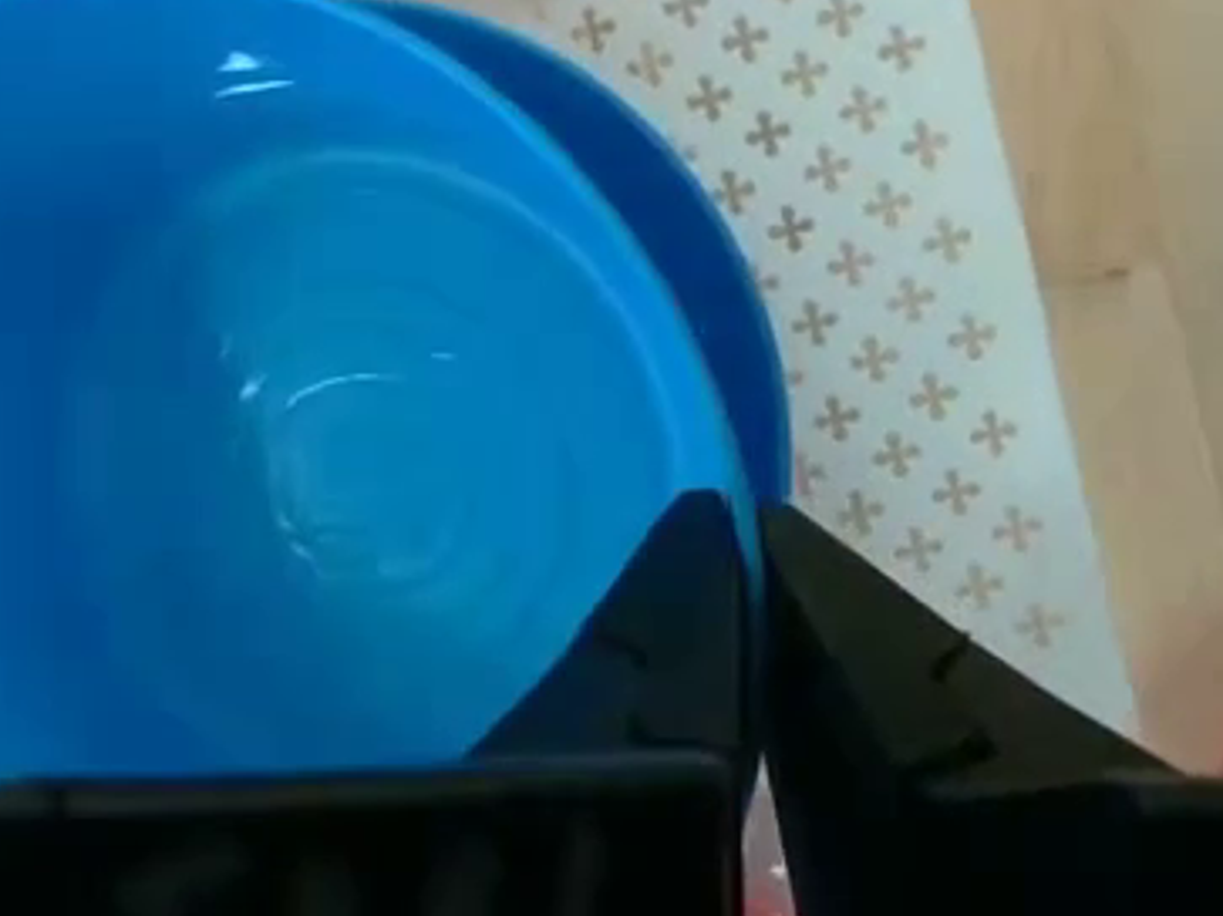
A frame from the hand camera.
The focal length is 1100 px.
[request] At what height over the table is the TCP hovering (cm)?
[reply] The tips are 20.5 centimetres up.
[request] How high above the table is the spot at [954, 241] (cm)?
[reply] Its height is 13.4 centimetres.
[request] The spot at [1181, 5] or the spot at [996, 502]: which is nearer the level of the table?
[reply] The spot at [1181, 5] is lower.
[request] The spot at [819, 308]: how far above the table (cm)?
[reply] Its height is 13.3 centimetres.
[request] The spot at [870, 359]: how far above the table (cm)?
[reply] Its height is 13.3 centimetres.
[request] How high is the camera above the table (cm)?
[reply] The camera is at 31.4 centimetres.
